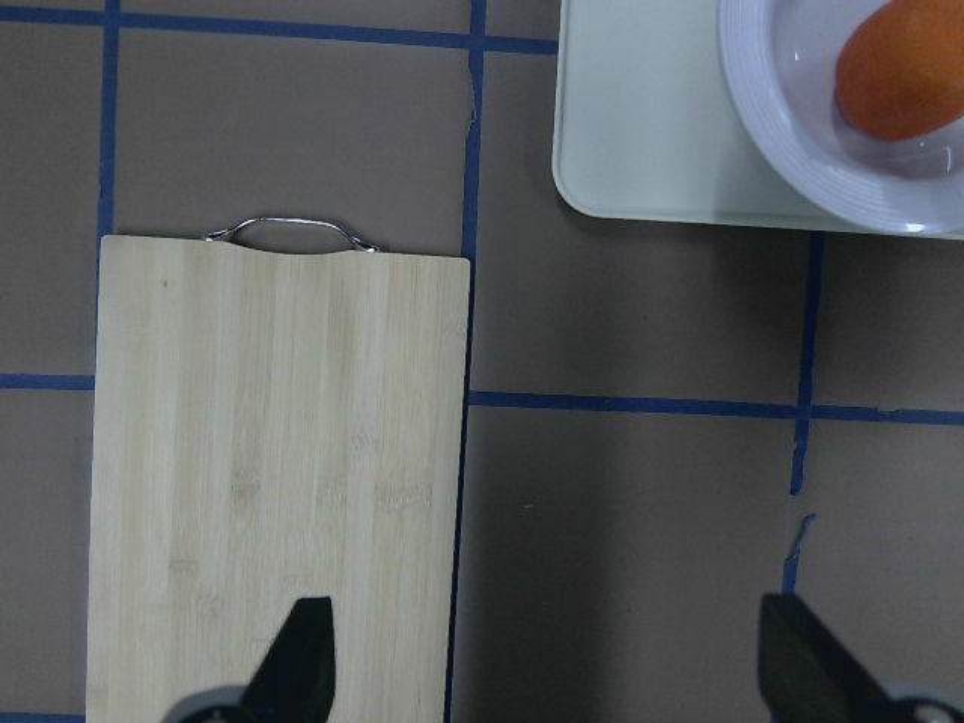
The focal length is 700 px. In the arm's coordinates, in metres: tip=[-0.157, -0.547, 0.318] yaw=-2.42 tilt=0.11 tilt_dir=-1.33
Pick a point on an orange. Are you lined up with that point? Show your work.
Orange: pixel (901, 61)
Spot straight below the gripper: (484, 441)
Gap right in the image ≈ 0.225 m
Gap up in the image ≈ 0.212 m
Image right, in the arm's axes = (cos(yaw), sin(yaw)) = (cos(-2.42), sin(-2.42)) = (-0.751, -0.661)
Image up, in the arm's axes = (-sin(yaw), cos(yaw)) = (0.661, -0.751)
Move = gap right × image right + gap up × image up = 0.225 × (-0.751, -0.661) + 0.212 × (0.661, -0.751) = (-0.029, -0.308) m
Target = tip + move = (-0.157, -0.547) + (-0.029, -0.308) = (-0.186, -0.855) m
Length of the move = √((-0.029)² + (-0.308)²) = 0.309 m
Lined up (within 0.02 m)? 0.309 ≥ 0.02, so no
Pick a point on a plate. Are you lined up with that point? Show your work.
Plate: pixel (919, 195)
Spot straight below the gripper: (484, 441)
Gap right in the image ≈ 0.238 m
Gap up in the image ≈ 0.141 m
Image right, in the arm's axes = (cos(yaw), sin(yaw)) = (cos(-2.42), sin(-2.42)) = (-0.751, -0.661)
Image up, in the arm's axes = (-sin(yaw), cos(yaw)) = (0.661, -0.751)
Move = gap right × image right + gap up × image up = 0.238 × (-0.751, -0.661) + 0.141 × (0.661, -0.751) = (-0.086, -0.263) m
Target = tip + move = (-0.157, -0.547) + (-0.086, -0.263) = (-0.243, -0.810) m
Length of the move = √((-0.086)² + (-0.263)²) = 0.277 m
Lined up (within 0.02 m)? 0.277 ≥ 0.02, so no
